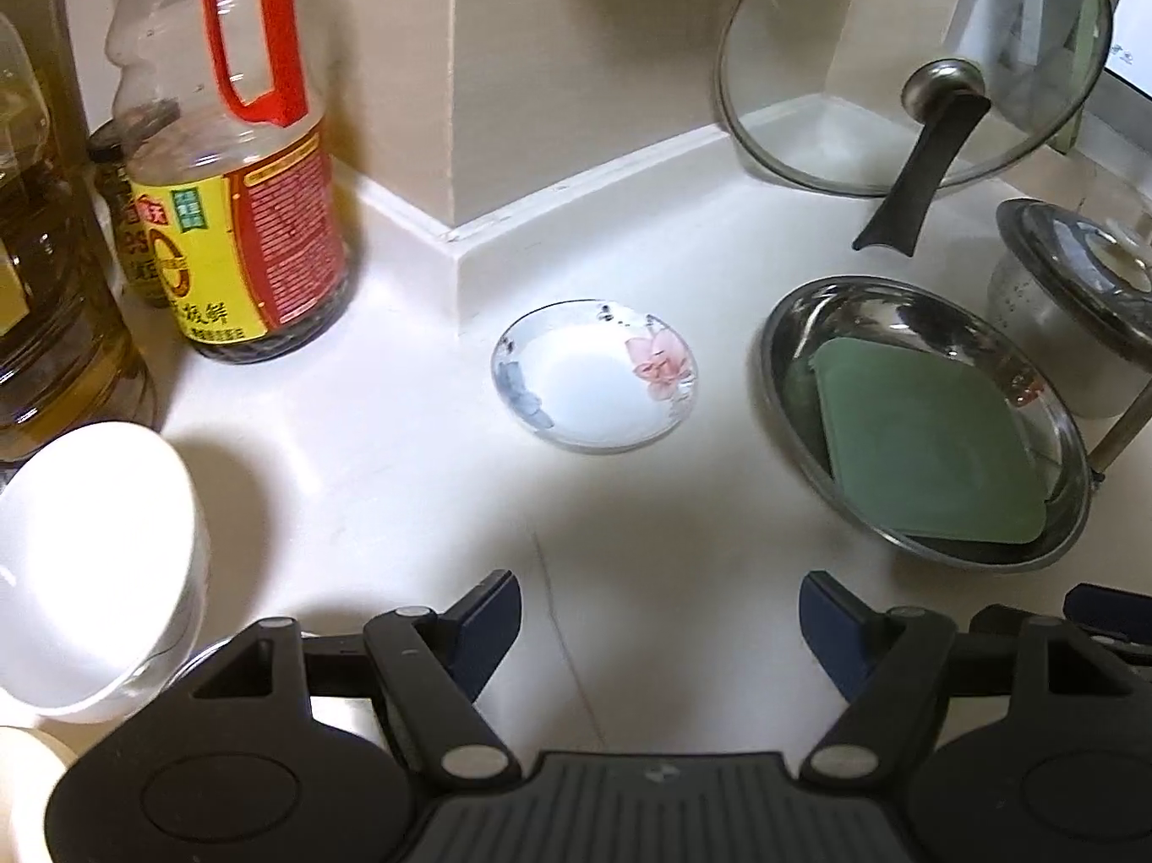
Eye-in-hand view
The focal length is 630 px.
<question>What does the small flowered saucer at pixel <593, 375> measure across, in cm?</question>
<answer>10.4 centimetres</answer>
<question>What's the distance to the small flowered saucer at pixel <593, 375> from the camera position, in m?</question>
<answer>0.333 metres</answer>
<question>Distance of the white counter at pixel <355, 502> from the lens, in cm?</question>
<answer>26.0 centimetres</answer>
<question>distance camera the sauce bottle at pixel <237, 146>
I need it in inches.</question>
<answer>8.4 inches</answer>
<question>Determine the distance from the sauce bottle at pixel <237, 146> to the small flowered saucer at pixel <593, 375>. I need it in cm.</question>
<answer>21.7 centimetres</answer>
